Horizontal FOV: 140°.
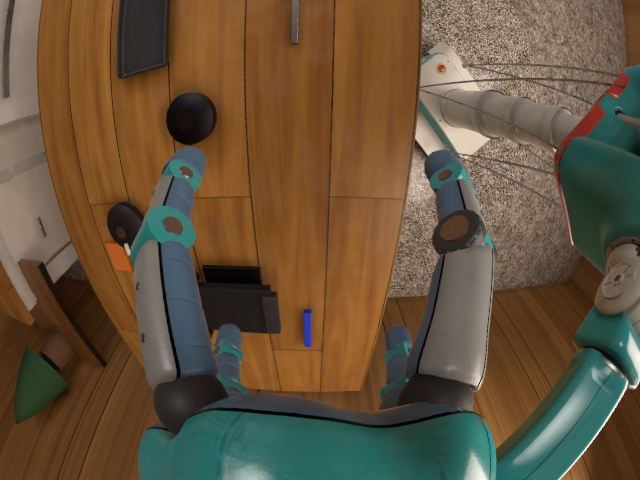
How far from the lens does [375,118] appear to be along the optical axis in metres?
0.39

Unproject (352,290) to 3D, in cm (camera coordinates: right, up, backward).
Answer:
(7.2, -11.2, -57.0)

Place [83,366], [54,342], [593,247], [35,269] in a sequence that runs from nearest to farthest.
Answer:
[593,247] → [35,269] → [54,342] → [83,366]

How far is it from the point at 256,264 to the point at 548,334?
2.05 metres

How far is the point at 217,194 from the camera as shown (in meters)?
0.45

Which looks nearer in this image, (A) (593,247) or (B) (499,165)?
(A) (593,247)

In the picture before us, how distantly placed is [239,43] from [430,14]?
118.1cm

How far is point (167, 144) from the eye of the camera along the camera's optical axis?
399 mm

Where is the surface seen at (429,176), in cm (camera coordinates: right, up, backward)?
(4.2, 2.4, -9.2)

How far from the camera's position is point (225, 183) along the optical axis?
1.451 feet

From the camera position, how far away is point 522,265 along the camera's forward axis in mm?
1654

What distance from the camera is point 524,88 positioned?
1.01 metres

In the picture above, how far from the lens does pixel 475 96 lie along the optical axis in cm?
66.8

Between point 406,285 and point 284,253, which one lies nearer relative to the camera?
point 284,253

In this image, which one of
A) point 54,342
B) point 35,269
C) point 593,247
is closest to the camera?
point 593,247

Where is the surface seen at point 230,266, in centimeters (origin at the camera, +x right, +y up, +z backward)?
(-18.6, -5.5, -52.3)

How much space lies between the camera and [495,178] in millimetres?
1310

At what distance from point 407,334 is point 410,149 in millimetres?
360

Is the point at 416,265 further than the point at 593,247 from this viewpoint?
Yes

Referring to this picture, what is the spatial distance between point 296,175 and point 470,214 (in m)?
0.40

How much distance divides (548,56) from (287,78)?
177.2 centimetres

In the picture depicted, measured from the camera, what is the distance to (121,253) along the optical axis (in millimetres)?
504

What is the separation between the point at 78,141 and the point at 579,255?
10.807 feet
